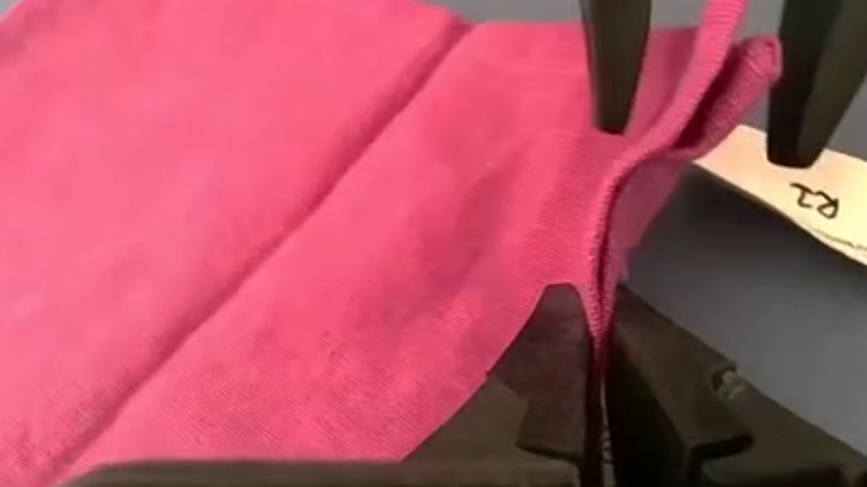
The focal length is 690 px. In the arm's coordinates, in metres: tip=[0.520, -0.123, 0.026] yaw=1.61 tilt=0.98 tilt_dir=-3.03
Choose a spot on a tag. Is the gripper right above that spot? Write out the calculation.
Tag: at (853, 201)
Where the gripper would land: (595, 387)
Error right in the image ≈ 0.052 m
Error up in the image ≈ 0.032 m
Image right, in the arm's axes = (cos(yaw), sin(yaw)) = (cos(1.61), sin(1.61)) = (-0.039, 0.999)
Image up, in the arm's axes = (-sin(yaw), cos(yaw)) = (-0.999, -0.039)
Move = error right × image right + error up × image up = 0.052 × (-0.039, 0.999) + 0.032 × (-0.999, -0.039) = (-0.034, 0.051) m
Target = tip + move = (0.520, -0.123) + (-0.034, 0.051) = (0.486, -0.072) m
Length of the move = √((-0.034)² + 0.051²) = 0.061 m
Lined up (within 0.02 m)? 0.061 ≥ 0.02, so no
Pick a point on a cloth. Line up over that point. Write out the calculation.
Cloth: at (216, 212)
Where the gripper would land: (595, 387)
Error right in the image ≈ -0.084 m
Error up in the image ≈ 0.045 m
Image right, in the arm's axes = (cos(yaw), sin(yaw)) = (cos(1.61), sin(1.61)) = (-0.039, 0.999)
Image up, in the arm's axes = (-sin(yaw), cos(yaw)) = (-0.999, -0.039)
Move = error right × image right + error up × image up = -0.084 × (-0.039, 0.999) + 0.045 × (-0.999, -0.039) = (-0.042, -0.086) m
Target = tip + move = (0.520, -0.123) + (-0.042, -0.086) = (0.478, -0.209) m
Length of the move = √((-0.042)² + (-0.086)²) = 0.096 m
Already lined up (within 0.02 m)? 0.096 ≥ 0.02, so no
